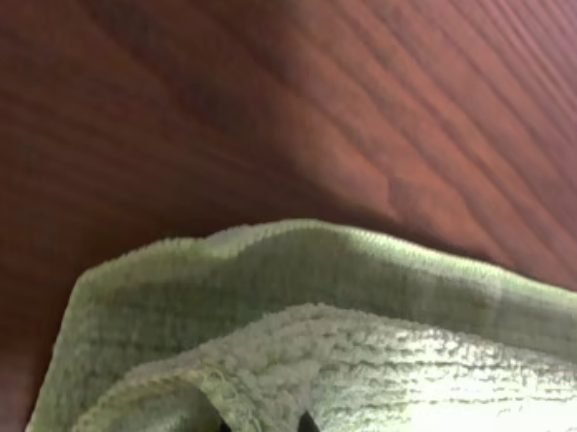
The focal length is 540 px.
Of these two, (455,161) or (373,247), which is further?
(455,161)

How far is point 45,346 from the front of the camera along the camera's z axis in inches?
4.39

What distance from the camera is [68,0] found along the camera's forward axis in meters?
0.108

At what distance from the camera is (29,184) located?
10.6 cm

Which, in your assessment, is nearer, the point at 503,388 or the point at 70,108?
the point at 70,108

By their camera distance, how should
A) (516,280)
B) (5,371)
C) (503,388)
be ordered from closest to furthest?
(5,371) < (503,388) < (516,280)

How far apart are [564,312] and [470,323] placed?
84 millimetres

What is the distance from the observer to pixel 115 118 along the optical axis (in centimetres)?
11.6

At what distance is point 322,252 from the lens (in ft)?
0.511

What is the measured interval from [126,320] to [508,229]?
169mm

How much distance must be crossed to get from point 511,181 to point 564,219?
0.056 m

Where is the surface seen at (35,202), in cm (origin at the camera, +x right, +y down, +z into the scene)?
(-5.2, -0.3, 10.7)

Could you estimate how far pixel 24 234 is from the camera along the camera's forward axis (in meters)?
0.106

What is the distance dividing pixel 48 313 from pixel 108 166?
34 millimetres

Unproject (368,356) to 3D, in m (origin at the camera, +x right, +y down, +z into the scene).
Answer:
(0.021, 0.037, 0.140)

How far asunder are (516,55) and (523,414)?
0.446 ft

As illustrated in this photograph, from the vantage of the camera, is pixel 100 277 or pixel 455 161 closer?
pixel 100 277

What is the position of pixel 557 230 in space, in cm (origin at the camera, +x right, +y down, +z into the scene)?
(12.6, 0.7, 26.0)

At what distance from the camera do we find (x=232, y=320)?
0.139 m

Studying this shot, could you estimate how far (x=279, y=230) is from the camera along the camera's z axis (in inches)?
5.71

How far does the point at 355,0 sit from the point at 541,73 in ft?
0.369

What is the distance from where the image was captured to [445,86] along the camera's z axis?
0.624ft

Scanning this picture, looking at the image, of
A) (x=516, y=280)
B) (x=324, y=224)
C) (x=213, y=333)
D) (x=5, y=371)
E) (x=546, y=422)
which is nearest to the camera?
(x=5, y=371)
